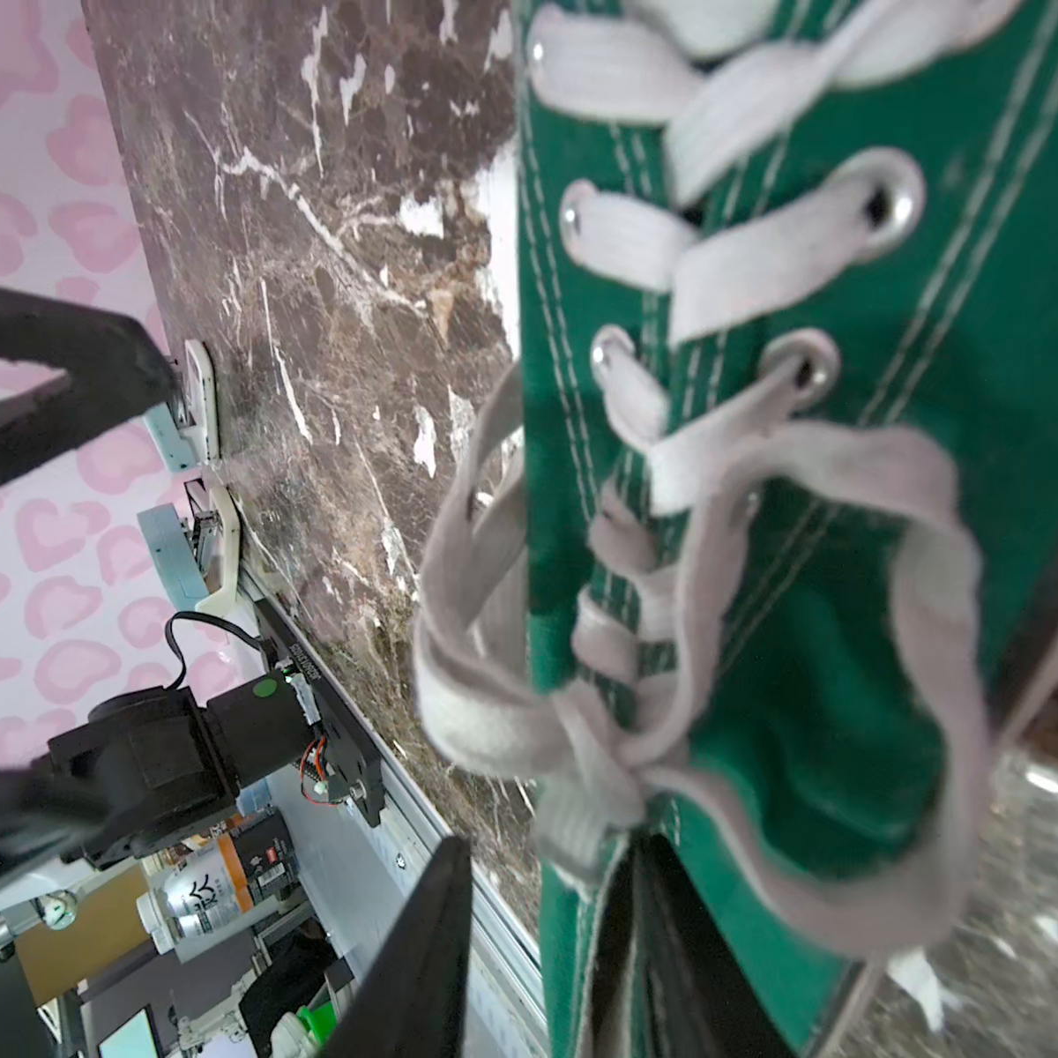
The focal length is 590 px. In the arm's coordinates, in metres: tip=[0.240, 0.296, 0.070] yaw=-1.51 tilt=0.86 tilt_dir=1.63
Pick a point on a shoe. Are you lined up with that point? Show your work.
Shoe: pixel (921, 251)
Going straight down, the gripper lands at: (756, 689)
Error right in the image ≈ 0.022 m
Error up in the image ≈ 0.084 m
Image right, in the arm's axes = (cos(yaw), sin(yaw)) = (cos(-1.51), sin(-1.51)) = (0.061, -0.998)
Image up, in the arm's axes = (-sin(yaw), cos(yaw)) = (0.998, 0.061)
Move = error right * image right + error up * image up = 0.022 * (0.061, -0.998) + 0.084 * (0.998, 0.061) = (0.085, -0.017) m
Target = tip + move = (0.240, 0.296) + (0.085, -0.017) = (0.325, 0.279) m
Distance to move = sqrt(0.085^2 + (-0.017)^2) = 0.087 m
Lined up (within 0.02 m)? 0.087 >= 0.02, so no
